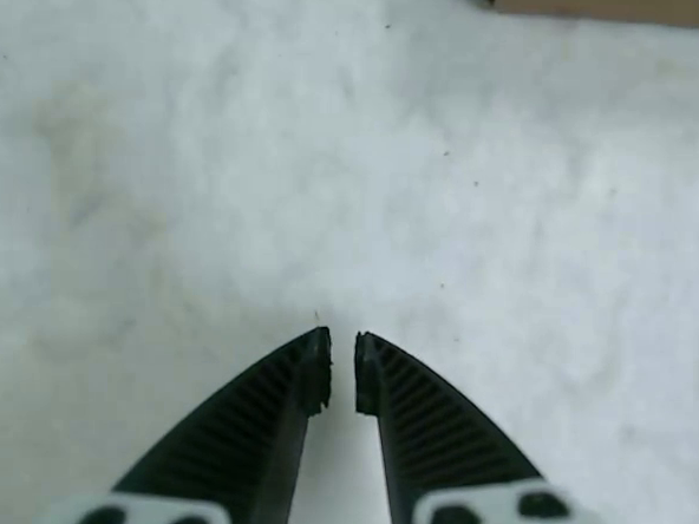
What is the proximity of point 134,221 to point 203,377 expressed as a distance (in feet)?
0.168

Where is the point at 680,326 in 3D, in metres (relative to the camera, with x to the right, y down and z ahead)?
(0.099, 0.019, 0.161)

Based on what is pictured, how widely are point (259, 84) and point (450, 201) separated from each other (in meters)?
0.069

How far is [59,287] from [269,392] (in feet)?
0.290

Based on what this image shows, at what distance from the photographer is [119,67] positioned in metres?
0.167

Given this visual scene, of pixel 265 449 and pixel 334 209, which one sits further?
pixel 334 209

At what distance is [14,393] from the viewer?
157 millimetres

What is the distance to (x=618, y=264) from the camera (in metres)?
0.163

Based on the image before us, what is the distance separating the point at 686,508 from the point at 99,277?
0.604 ft

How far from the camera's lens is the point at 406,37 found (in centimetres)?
16.9

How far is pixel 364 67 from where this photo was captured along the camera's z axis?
168mm

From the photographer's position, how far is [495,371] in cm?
15.9

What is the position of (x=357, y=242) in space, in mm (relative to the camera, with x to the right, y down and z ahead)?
(2, -6, 162)

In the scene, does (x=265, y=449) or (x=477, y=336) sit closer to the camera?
(x=265, y=449)

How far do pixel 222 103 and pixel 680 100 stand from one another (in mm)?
142

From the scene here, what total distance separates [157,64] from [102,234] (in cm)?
5.5

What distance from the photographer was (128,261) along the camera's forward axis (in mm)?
160

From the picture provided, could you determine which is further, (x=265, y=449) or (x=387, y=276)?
(x=387, y=276)

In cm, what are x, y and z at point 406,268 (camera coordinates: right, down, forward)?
(1.7, 0.2, 16.1)

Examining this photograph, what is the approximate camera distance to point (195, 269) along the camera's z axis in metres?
0.160

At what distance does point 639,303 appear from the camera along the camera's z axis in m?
0.161
